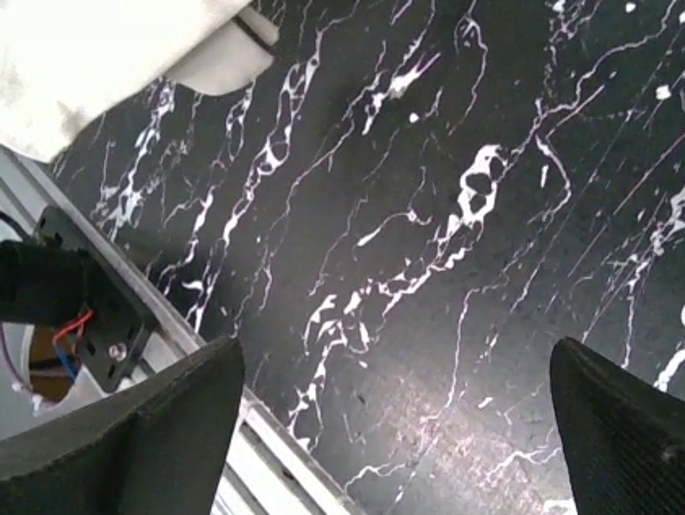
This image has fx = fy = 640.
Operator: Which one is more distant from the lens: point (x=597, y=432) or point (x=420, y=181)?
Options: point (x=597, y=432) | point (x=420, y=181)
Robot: point (x=420, y=181)
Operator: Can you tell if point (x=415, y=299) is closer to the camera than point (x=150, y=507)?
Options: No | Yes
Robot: No
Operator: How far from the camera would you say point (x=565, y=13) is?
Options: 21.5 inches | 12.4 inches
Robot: 12.4 inches
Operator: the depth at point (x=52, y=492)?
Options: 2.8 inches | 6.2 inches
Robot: 2.8 inches
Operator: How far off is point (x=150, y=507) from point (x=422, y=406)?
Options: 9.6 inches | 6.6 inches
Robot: 9.6 inches
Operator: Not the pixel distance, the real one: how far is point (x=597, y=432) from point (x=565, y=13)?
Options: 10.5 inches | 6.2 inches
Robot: 10.5 inches
